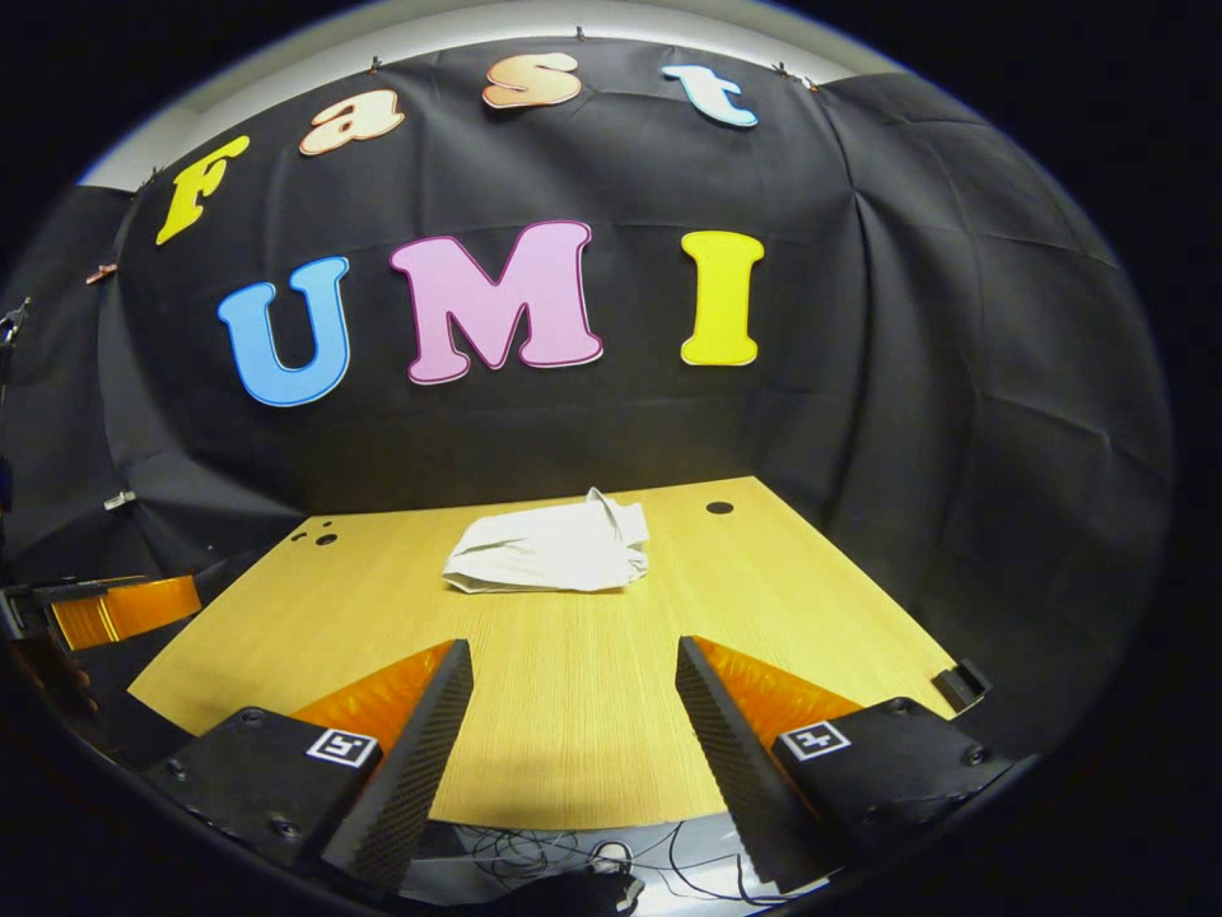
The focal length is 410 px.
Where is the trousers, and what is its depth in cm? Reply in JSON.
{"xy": [551, 549], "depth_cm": 59.7}
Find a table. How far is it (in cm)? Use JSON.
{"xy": [569, 688], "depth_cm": 39.3}
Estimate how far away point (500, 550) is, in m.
0.600
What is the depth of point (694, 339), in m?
0.728
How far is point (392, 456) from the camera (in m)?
0.798
